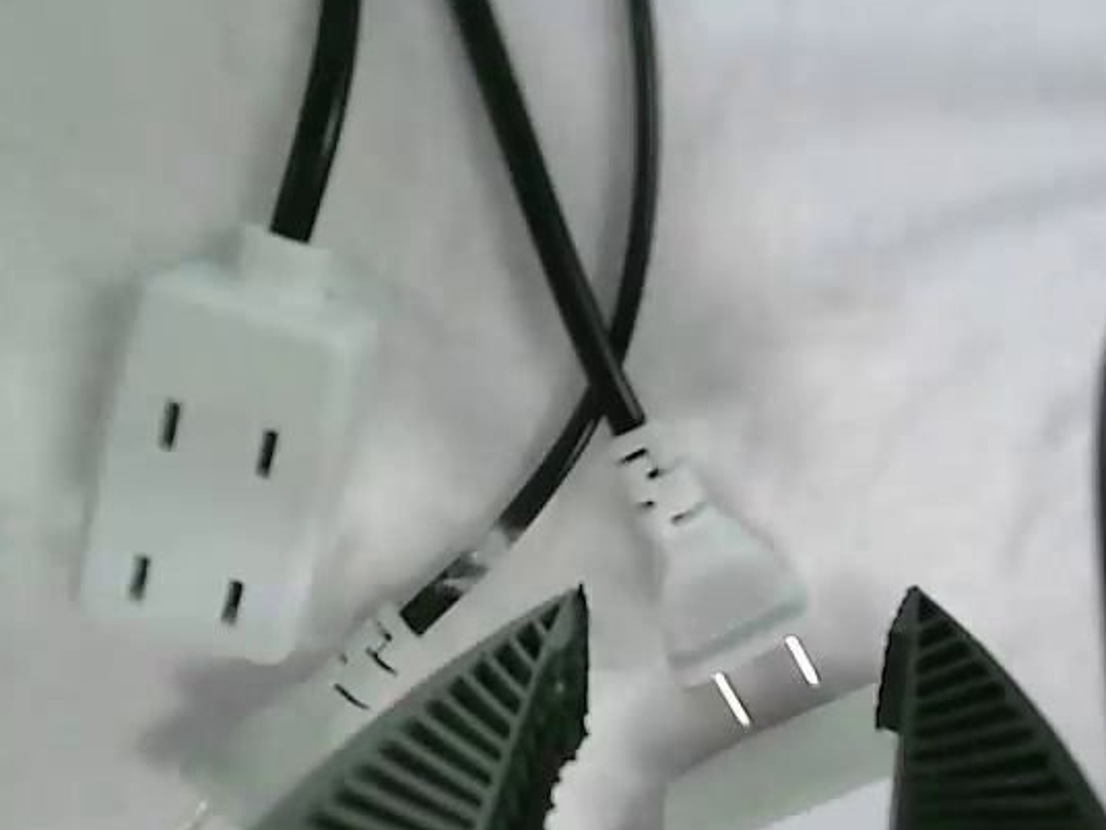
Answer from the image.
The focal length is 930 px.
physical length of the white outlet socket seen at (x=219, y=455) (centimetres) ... 5.8
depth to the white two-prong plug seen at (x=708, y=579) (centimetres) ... 14.7
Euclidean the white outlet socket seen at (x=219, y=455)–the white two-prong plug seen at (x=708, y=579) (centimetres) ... 7.3
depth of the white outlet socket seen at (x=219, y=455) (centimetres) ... 12.6
